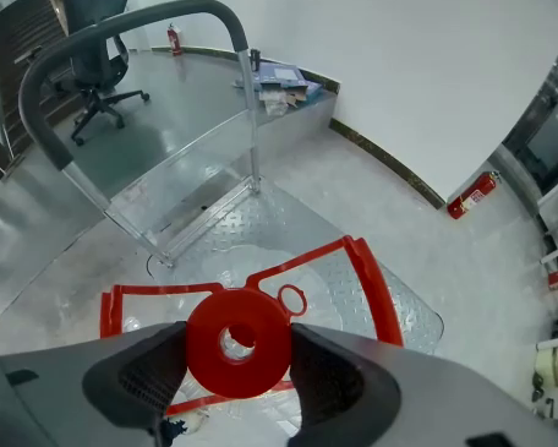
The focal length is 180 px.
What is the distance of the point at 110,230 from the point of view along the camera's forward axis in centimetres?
59.8

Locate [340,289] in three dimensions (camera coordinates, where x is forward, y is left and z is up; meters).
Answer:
(0.624, -0.220, -0.226)

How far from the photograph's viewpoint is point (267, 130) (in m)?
0.942

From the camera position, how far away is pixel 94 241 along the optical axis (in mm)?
553

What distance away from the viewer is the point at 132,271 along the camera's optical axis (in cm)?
71.1

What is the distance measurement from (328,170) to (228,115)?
27.39 inches

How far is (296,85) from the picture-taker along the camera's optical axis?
98.9 cm

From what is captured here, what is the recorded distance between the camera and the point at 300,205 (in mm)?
790

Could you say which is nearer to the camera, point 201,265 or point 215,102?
point 201,265

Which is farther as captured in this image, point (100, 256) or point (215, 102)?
point (215, 102)

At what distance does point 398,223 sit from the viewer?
1.037 m

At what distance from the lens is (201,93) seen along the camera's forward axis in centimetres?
113.2

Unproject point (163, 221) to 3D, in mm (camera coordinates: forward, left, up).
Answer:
(834, 589, 19)

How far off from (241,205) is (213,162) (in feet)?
0.898

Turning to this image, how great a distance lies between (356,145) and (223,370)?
5.247 feet

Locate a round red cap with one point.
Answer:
(239,343)

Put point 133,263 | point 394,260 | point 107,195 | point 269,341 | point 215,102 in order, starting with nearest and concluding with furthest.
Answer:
point 269,341
point 107,195
point 133,263
point 394,260
point 215,102

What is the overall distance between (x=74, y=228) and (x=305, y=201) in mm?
1130
